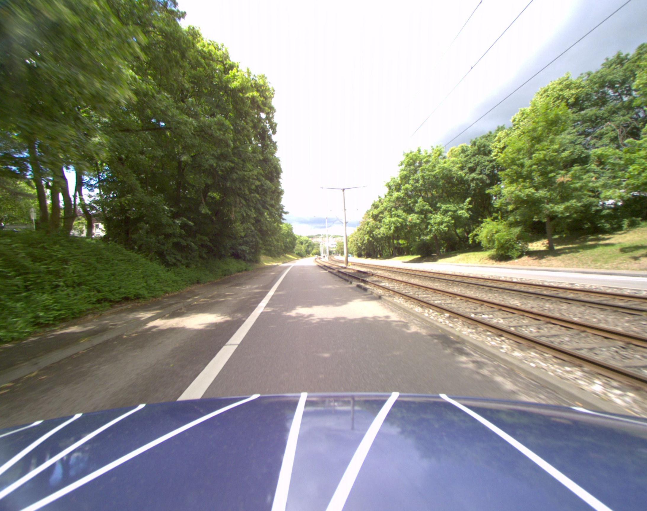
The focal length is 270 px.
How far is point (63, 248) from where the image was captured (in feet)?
23.5

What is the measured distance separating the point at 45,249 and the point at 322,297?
841 centimetres

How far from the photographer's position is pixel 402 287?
42.5 feet

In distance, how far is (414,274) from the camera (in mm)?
17426

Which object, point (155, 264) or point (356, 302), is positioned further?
point (155, 264)

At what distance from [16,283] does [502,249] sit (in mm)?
28011

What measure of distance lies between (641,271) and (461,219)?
1878 centimetres

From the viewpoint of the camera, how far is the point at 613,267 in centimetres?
1583

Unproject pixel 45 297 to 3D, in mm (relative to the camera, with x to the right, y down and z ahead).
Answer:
(-6659, 1014, 5962)

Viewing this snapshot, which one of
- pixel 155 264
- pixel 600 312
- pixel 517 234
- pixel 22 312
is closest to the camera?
pixel 22 312

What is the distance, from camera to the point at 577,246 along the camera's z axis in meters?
24.4

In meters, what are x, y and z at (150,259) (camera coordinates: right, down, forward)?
(-8.03, 0.16, 11.87)

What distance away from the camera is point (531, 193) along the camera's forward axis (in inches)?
754

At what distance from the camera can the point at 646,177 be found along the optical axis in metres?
13.9

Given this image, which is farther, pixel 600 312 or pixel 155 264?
pixel 155 264

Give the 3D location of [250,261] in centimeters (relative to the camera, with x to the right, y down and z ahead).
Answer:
(-979, 83, 3510)

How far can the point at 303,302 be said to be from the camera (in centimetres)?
945

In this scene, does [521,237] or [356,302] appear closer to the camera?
[356,302]

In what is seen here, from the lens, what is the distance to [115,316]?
24.5ft

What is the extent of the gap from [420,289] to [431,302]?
8.65ft

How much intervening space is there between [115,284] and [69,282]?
1646 mm

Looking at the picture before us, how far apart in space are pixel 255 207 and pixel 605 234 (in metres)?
30.6

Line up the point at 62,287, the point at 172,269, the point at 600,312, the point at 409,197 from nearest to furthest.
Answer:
1. the point at 62,287
2. the point at 600,312
3. the point at 172,269
4. the point at 409,197
